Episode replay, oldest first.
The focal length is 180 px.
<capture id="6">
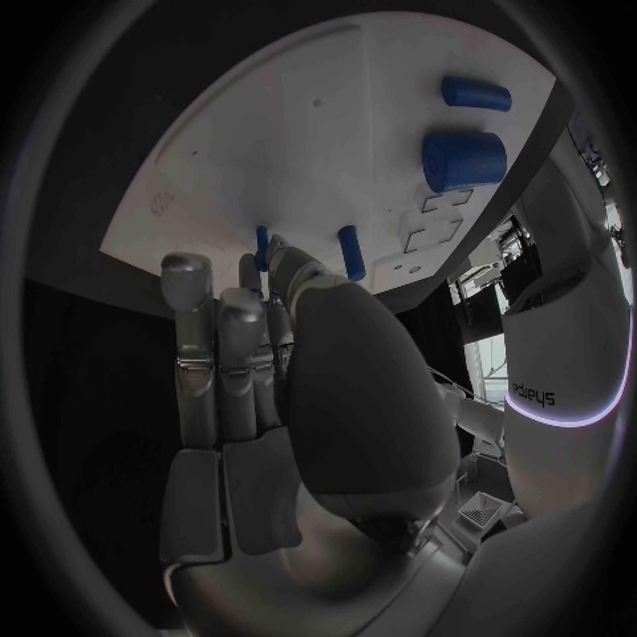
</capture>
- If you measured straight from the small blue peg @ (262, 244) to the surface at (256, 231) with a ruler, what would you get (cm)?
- About 1.3 cm, straight-line.
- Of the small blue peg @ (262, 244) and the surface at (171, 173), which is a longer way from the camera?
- The small blue peg @ (262, 244) is further away.
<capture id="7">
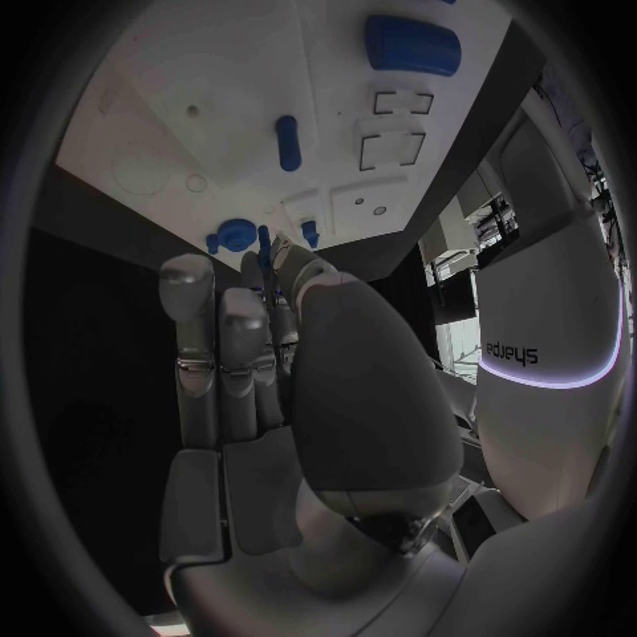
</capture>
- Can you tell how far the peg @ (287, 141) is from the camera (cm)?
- The depth is 10.6 cm.
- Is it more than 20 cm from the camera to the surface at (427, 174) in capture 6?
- no
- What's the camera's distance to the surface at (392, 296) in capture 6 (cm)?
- Roughly 45.1 cm.
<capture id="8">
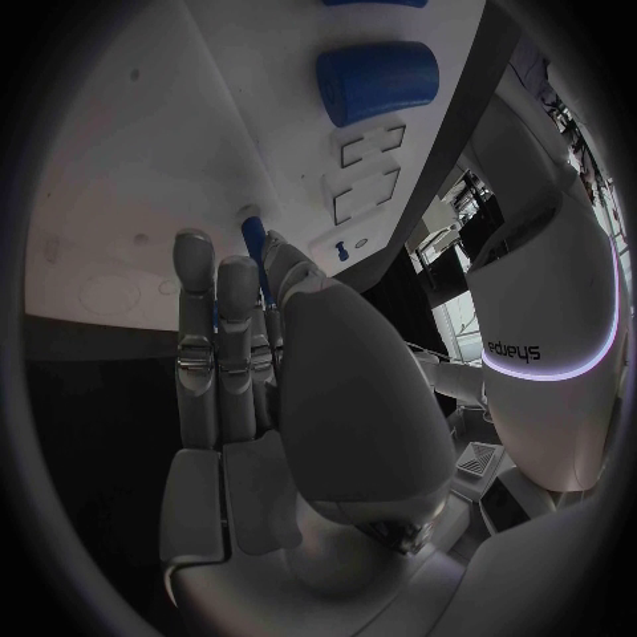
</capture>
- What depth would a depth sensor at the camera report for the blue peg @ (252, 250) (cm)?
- Somewhere near 11.4 cm.
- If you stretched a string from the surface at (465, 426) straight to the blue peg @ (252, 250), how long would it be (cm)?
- roughly 405.9 cm
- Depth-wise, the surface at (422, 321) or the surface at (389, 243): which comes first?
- The surface at (389, 243) sits closer.
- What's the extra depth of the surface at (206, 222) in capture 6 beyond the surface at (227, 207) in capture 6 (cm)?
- Roughly 2.0 cm.
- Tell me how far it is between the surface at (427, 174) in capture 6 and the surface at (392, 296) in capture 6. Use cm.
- That's roughly 38.0 cm.
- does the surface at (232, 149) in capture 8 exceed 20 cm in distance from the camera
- no
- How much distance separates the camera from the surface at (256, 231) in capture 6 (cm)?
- Roughly 12.1 cm from the viewpoint.
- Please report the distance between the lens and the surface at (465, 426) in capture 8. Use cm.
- About 240.2 cm from the camera.
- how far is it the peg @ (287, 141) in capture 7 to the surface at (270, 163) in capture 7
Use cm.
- Roughly 4.9 cm.
